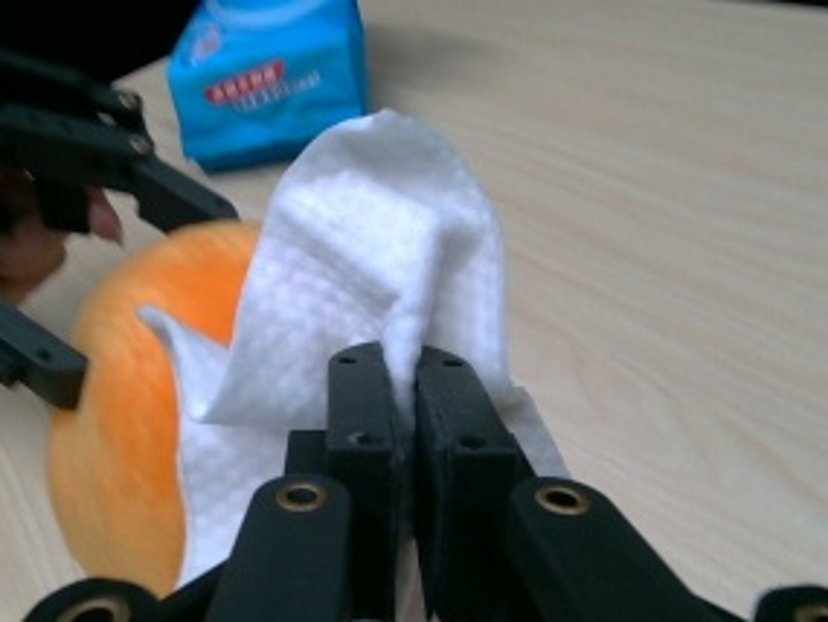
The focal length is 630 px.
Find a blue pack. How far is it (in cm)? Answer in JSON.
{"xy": [268, 53], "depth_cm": 35.2}
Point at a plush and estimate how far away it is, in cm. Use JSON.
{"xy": [114, 486], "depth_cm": 13.6}
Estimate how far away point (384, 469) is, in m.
0.07
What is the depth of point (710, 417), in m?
0.22
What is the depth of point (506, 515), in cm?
7.3
